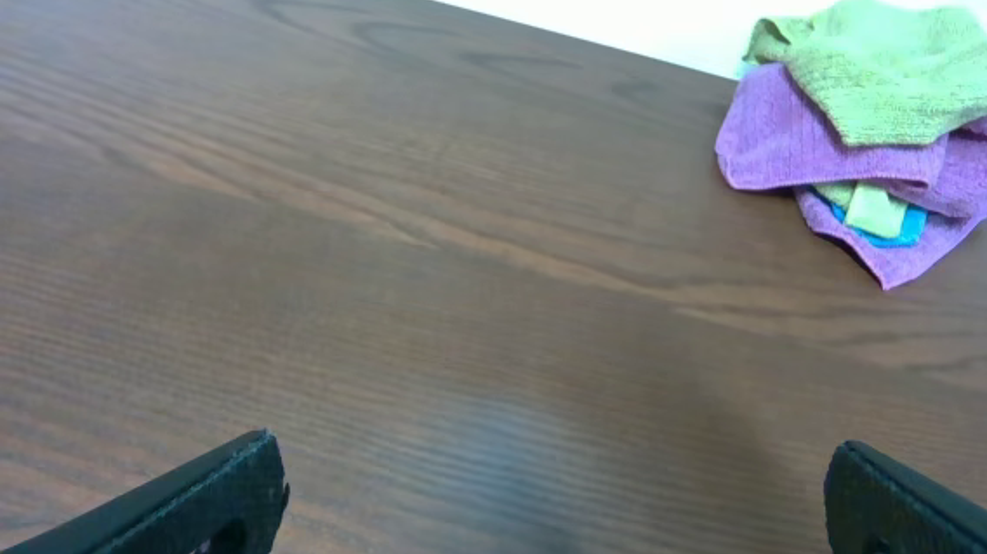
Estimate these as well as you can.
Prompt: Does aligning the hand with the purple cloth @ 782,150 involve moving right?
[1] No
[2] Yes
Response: [2]

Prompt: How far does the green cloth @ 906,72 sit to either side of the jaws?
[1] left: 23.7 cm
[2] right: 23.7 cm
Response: [2]

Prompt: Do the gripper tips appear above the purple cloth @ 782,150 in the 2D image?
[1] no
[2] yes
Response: [1]

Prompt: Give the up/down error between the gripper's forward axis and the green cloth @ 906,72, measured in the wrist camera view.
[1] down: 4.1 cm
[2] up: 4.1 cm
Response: [2]

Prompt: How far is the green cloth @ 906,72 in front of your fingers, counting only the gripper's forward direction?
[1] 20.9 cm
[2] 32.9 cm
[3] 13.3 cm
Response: [2]

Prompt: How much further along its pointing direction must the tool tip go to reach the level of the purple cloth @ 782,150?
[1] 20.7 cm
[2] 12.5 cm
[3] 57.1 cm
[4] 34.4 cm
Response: [4]

